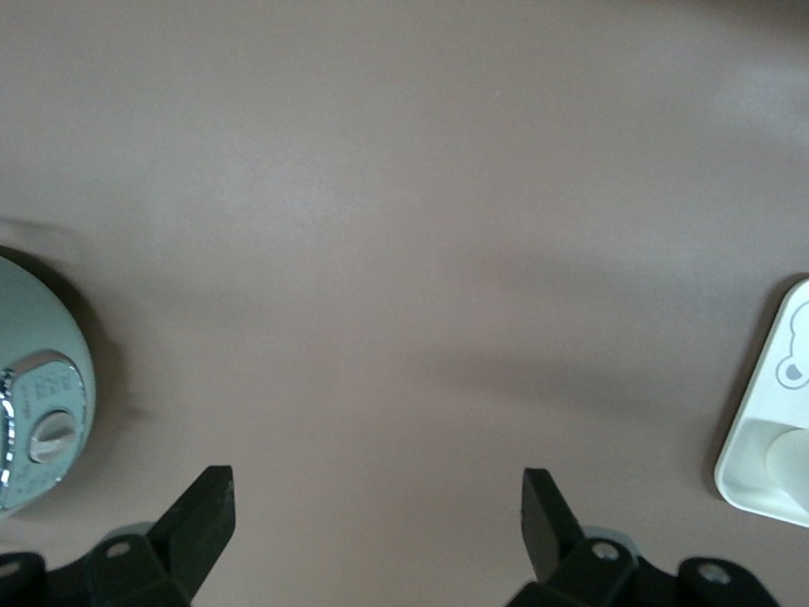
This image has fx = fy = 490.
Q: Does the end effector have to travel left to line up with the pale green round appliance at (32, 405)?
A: yes
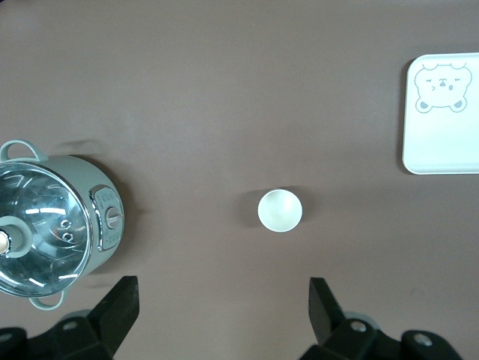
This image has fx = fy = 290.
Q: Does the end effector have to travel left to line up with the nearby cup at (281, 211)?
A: no
